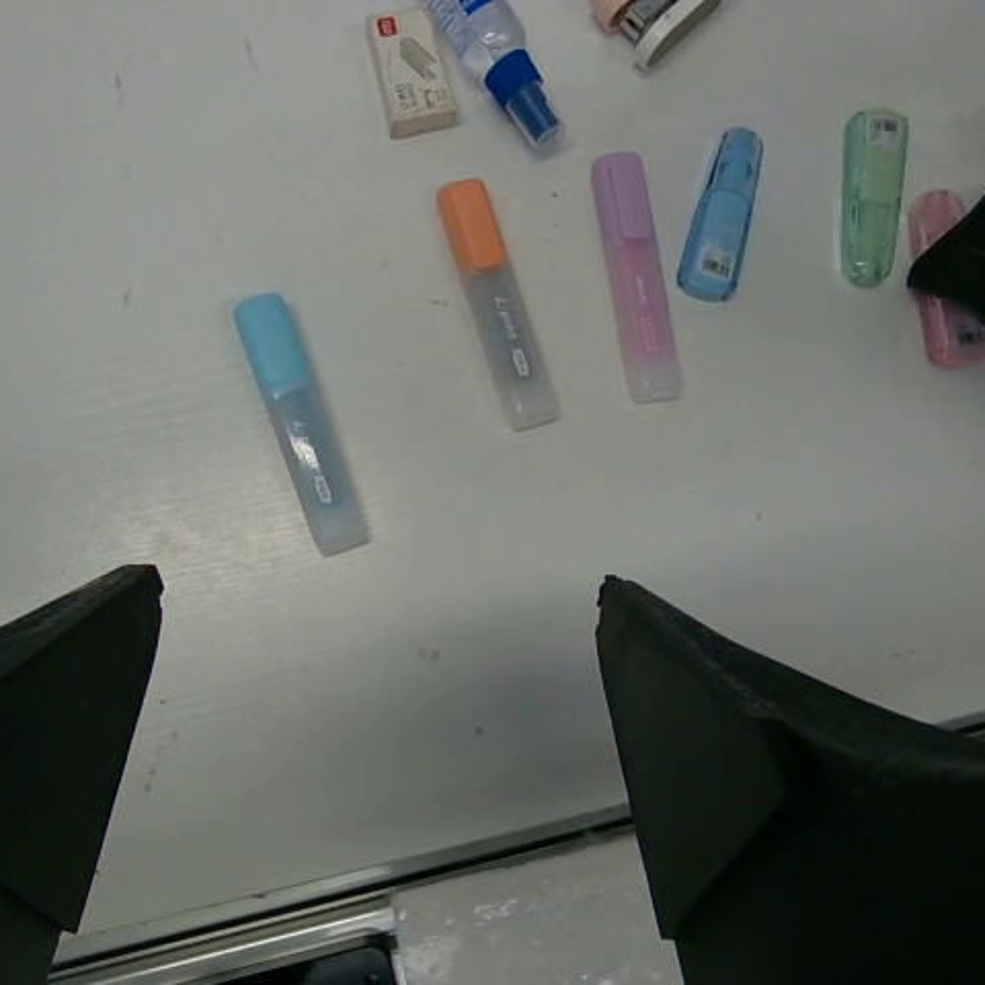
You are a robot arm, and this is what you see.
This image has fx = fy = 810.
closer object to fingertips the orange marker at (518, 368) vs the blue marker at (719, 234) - The orange marker.
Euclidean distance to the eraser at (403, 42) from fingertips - 316 mm.
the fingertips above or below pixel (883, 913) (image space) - Above.
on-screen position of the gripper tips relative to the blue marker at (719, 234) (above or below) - Below.
